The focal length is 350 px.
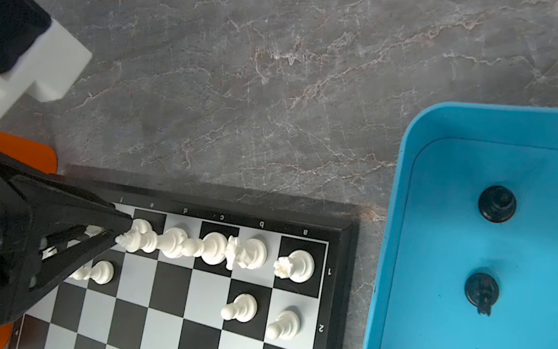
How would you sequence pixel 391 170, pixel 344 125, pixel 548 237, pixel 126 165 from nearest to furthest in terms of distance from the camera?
pixel 548 237, pixel 391 170, pixel 344 125, pixel 126 165

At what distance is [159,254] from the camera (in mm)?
266

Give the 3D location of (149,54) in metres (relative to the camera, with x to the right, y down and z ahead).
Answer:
(-0.109, -0.097, 0.336)

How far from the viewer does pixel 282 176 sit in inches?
9.88

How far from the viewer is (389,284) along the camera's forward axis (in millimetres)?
183

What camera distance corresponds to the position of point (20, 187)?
0.184 meters

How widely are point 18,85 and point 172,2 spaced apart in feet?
0.659

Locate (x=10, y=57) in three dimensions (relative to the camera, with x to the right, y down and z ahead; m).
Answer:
(-0.103, -0.042, 0.161)

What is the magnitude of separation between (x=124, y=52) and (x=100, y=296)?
19.9 cm

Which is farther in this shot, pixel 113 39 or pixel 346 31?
pixel 113 39

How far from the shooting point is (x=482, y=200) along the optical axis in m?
0.177

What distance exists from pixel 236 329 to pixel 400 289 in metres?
0.107

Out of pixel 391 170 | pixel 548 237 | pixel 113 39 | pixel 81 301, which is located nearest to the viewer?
pixel 548 237

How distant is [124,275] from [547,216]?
0.284 meters

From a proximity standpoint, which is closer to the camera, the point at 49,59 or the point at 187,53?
the point at 49,59

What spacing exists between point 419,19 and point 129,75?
252 millimetres

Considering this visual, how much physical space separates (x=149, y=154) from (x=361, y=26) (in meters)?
0.196

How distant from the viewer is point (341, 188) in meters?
0.228

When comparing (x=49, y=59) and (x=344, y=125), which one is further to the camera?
(x=344, y=125)

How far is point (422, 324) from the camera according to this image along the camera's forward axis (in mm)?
185

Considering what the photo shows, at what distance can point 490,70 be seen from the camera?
198mm

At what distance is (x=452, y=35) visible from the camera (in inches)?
8.39

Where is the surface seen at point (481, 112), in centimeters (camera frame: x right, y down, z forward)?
(9.4, -2.7, 14.8)
